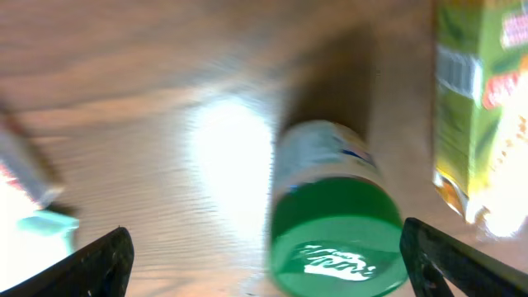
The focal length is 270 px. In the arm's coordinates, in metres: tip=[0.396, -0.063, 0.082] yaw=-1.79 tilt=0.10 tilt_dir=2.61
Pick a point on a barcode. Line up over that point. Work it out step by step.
Barcode: pixel (459, 67)
Spot straight below the gripper: (266, 129)
Gap right in the picture ≈ 0.094 m
Gap up in the picture ≈ 0.048 m
Picture right, in the arm's axes = (cos(yaw), sin(yaw)) = (cos(-1.79), sin(-1.79)) = (-0.217, -0.976)
Picture up, in the arm's axes = (-sin(yaw), cos(yaw)) = (0.976, -0.217)
Move = gap right × picture right + gap up × picture up = 0.094 × (-0.217, -0.976) + 0.048 × (0.976, -0.217) = (0.026, -0.102) m
Target = tip + move = (0.396, -0.063) + (0.026, -0.102) = (0.422, -0.165) m
Length of the move = √(0.026² + (-0.102)²) = 0.105 m
Already lined up (within 0.02 m)? 0.105 ≥ 0.02, so no
